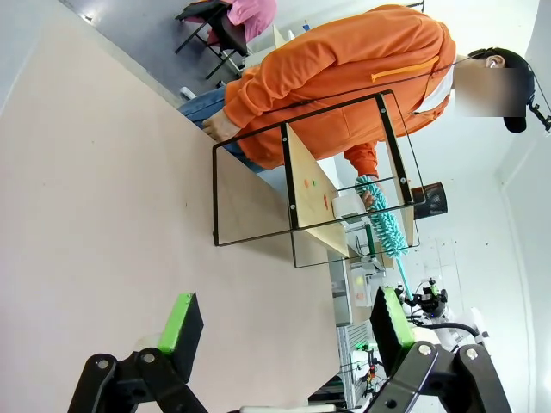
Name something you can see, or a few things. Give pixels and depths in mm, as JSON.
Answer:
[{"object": "tan table", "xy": [87, 216], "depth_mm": 303}]

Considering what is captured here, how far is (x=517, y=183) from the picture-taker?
303.7 cm

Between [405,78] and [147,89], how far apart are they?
52.7 cm

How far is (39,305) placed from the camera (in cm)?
21.7

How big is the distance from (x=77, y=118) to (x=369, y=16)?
1.878 ft

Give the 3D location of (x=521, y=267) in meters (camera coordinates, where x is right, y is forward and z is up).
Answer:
(2.976, 3.033, -0.557)

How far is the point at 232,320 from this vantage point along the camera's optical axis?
0.53 m

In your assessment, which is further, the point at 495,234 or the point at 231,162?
the point at 495,234

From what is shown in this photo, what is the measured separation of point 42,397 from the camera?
0.601 feet

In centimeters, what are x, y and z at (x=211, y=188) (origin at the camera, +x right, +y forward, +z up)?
(-13.3, 57.6, 6.3)

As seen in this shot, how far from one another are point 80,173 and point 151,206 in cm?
12.3

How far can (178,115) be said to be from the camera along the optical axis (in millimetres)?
522

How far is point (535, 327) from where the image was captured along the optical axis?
2622mm

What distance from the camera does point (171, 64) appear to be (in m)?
1.99

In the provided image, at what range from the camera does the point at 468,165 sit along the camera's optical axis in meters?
3.43

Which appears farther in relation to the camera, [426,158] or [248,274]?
[426,158]

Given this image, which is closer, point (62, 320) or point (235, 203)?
point (62, 320)

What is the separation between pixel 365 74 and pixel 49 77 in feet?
1.90
